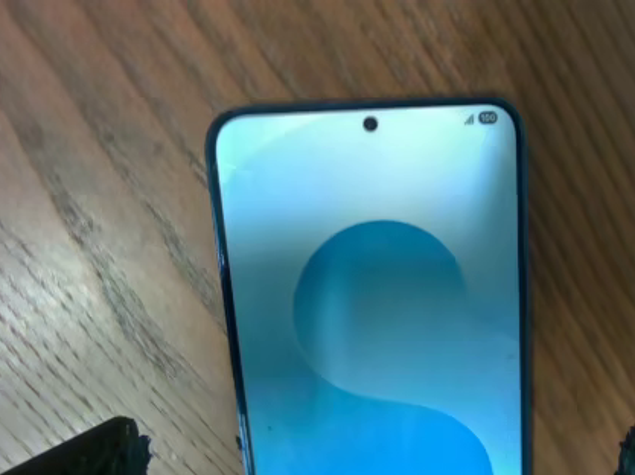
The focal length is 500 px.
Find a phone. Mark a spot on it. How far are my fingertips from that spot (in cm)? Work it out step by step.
Where the fingertips would meet: pixel (381, 449), depth ≈ 9.5 cm
Phone: pixel (367, 191), depth ≈ 11.8 cm
Ahead = object depth - fingertip depth = 11.8 - 9.5 = 2.3 cm
Right of the fingertips ≈ -0.4 cm
Down from the fingertips ≈ -5.4 cm
Straight-line distance = sqrt(ahead^2 + right^2 + down^2) = sqrt(2.3^2 + (-0.4)^2 + (-5.4)^2) = 5.9 cm
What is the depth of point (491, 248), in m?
0.125
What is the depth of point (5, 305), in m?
0.116
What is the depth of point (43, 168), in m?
0.112
